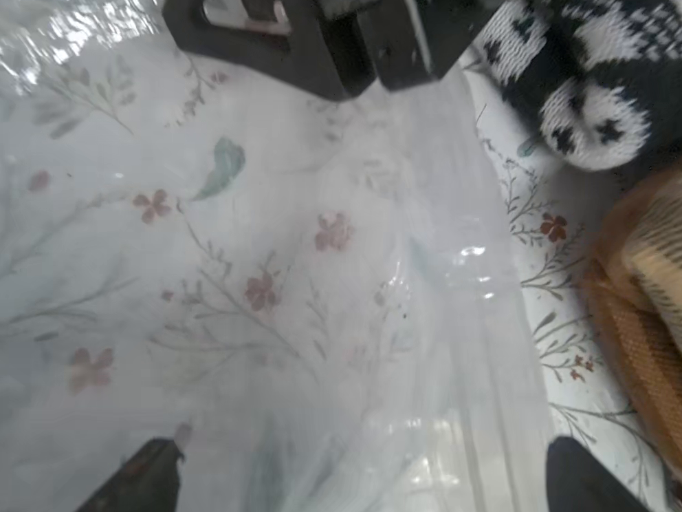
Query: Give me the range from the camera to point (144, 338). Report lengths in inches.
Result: 6.1 inches
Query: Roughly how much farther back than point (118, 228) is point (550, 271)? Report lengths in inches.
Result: 1.1 inches
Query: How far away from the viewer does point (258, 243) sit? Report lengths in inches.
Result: 6.6 inches
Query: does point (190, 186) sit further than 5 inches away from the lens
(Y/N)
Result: Y
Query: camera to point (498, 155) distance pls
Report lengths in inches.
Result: 7.6 inches
